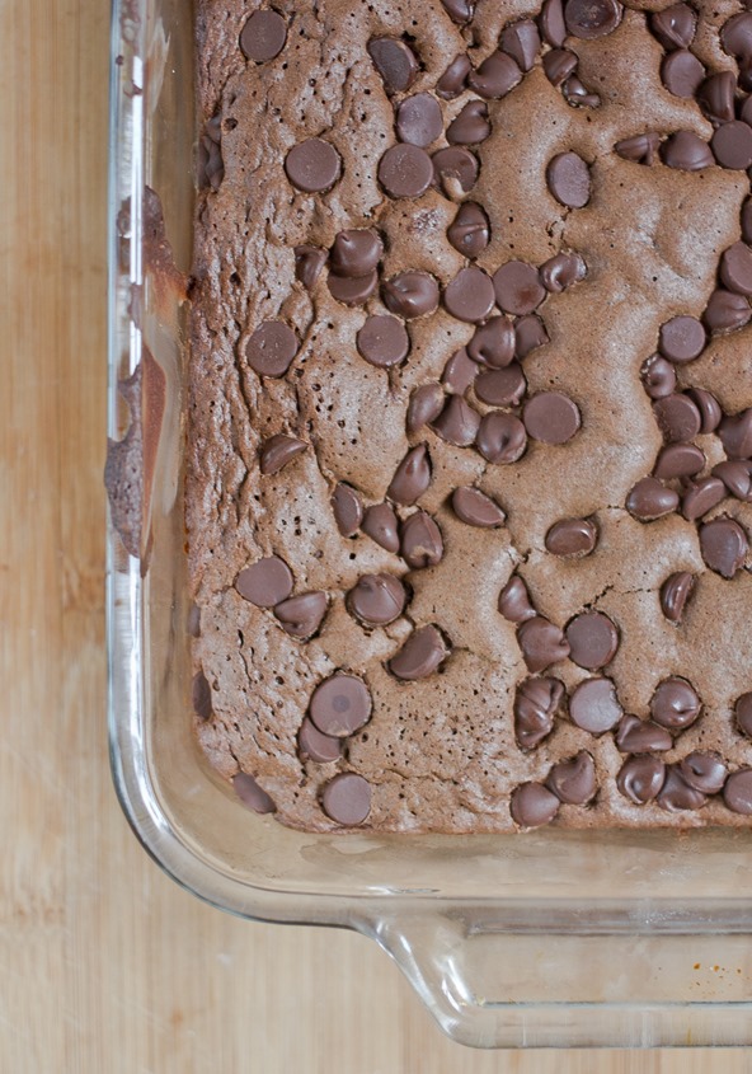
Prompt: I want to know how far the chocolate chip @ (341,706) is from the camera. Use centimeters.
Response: 27.2 cm

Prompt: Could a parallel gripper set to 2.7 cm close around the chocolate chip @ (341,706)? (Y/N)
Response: Y

